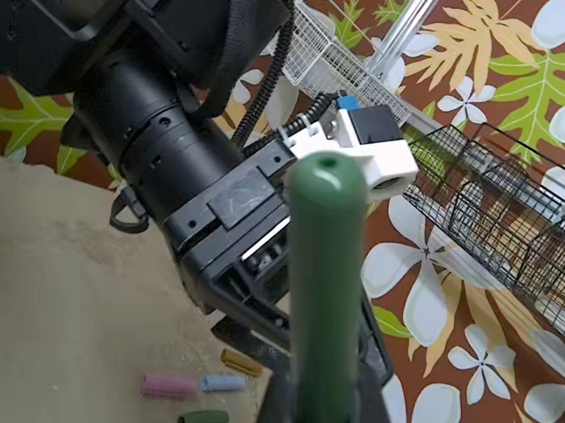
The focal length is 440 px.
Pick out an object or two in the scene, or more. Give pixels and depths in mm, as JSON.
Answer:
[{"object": "dark green pen", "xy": [325, 297], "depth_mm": 65}]

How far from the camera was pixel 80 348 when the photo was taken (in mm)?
462

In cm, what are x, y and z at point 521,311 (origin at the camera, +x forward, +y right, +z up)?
(64.5, 34.7, -13.2)

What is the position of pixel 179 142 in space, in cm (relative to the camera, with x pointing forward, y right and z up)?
(22.0, -5.0, 3.3)

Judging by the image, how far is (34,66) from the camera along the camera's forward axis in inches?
8.43

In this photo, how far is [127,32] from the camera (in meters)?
0.231

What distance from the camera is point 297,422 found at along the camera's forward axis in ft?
0.272

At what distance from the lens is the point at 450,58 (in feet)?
2.647

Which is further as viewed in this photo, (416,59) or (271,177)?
(416,59)

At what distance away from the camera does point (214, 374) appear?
0.552 metres

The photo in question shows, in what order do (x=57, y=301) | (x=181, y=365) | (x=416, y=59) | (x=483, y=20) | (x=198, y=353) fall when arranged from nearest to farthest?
1. (x=57, y=301)
2. (x=181, y=365)
3. (x=198, y=353)
4. (x=483, y=20)
5. (x=416, y=59)

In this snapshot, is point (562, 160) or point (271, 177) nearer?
point (271, 177)

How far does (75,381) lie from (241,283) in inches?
12.59

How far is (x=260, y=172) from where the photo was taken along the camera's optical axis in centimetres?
19.5

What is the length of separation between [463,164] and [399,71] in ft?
0.854

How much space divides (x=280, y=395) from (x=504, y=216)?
0.673 m

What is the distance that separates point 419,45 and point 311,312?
0.908 m

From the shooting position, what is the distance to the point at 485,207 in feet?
2.271
